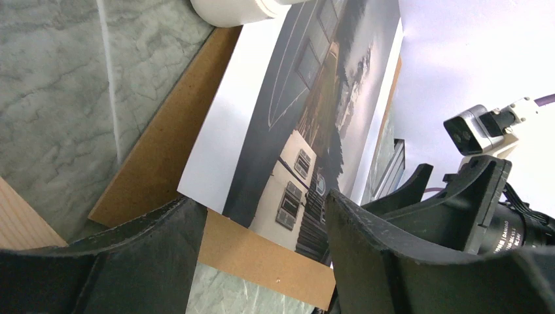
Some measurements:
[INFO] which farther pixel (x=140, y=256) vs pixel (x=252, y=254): pixel (x=252, y=254)
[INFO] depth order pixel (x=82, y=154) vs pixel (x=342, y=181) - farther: pixel (x=342, y=181)
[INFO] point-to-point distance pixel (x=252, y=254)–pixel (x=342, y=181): 162 mm
